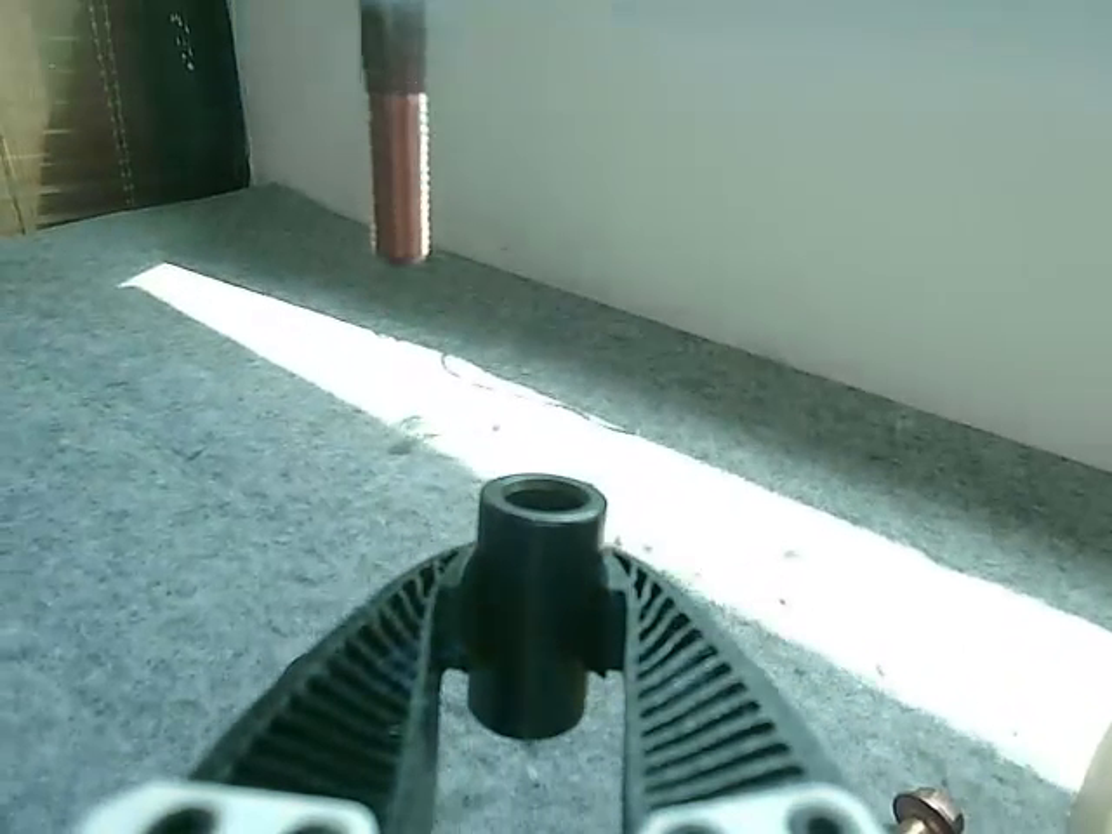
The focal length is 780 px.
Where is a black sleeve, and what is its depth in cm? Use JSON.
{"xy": [536, 600], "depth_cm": 10.9}
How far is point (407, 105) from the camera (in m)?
0.117
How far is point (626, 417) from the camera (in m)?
0.426
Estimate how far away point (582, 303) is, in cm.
55.6
